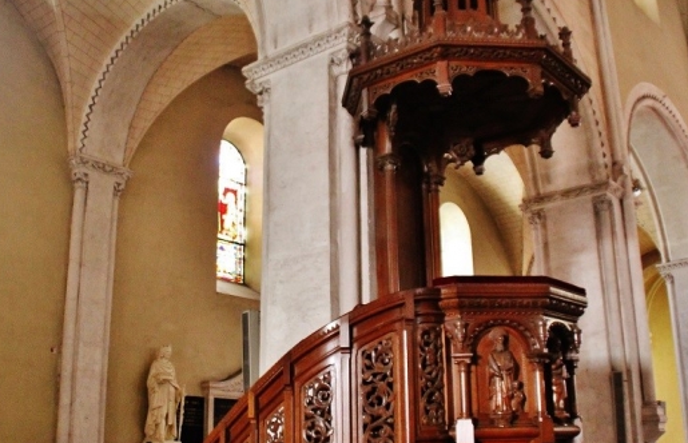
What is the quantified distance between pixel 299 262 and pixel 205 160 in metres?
6.57

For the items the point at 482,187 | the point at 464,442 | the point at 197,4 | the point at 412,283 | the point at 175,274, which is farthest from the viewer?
the point at 482,187

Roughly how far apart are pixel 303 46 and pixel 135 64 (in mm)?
4627

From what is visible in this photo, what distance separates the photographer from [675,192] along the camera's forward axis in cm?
1328

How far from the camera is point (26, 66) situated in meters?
9.95

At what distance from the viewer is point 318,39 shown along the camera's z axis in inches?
246

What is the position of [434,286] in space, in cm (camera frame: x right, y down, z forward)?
(44, 32, 426)

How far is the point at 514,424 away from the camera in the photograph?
4112mm

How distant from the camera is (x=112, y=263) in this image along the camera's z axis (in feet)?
33.9

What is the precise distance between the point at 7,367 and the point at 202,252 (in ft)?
11.0

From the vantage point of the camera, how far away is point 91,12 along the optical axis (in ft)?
32.6

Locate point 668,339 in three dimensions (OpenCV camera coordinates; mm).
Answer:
(8085, 2945, 21961)

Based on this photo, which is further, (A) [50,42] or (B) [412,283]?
(A) [50,42]

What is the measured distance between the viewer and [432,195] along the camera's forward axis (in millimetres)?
6192

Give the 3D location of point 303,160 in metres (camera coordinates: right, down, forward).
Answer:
(-0.28, -0.43, 6.08)

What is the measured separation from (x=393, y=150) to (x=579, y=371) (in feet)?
15.3

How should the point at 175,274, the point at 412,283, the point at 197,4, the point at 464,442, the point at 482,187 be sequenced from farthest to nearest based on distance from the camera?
the point at 482,187, the point at 175,274, the point at 197,4, the point at 412,283, the point at 464,442

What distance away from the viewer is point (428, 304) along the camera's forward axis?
4241 mm

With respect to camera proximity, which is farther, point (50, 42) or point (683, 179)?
point (683, 179)

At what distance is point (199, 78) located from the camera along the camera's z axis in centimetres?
1156

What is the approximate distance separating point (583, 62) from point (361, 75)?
212 inches

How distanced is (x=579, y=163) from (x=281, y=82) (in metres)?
4.62
